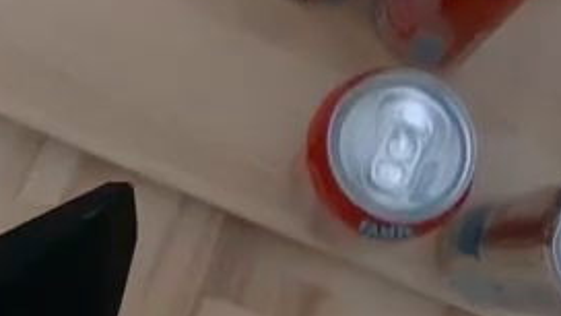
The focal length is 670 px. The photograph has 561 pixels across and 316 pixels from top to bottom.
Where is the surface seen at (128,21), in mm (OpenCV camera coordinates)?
(-84, -76, 370)

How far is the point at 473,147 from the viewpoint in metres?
0.240

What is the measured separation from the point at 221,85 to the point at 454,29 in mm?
129

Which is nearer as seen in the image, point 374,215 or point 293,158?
point 374,215

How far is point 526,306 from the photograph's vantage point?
0.268 meters

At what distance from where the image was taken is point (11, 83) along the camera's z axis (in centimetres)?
35.9

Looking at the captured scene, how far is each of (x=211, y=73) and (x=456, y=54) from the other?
133mm

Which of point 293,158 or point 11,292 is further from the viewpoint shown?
point 293,158

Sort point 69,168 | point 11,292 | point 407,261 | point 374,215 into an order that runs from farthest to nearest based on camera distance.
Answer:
point 69,168 > point 407,261 > point 374,215 > point 11,292

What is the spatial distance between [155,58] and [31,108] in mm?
69

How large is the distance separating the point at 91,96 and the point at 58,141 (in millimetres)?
29

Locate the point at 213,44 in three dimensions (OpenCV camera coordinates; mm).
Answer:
(-37, -64, 370)

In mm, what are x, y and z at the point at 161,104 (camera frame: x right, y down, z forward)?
(-63, -29, 362)

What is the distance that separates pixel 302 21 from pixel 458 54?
0.295 feet

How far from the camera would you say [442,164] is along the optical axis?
0.238m

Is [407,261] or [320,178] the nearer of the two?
[320,178]

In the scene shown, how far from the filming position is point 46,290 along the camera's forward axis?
0.081 m

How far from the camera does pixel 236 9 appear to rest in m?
0.375

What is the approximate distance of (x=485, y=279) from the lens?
291 millimetres

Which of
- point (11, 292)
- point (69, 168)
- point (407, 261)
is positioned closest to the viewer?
point (11, 292)

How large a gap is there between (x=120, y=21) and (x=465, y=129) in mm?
212

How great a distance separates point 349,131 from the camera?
9.40 inches

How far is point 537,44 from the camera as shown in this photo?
1.246ft
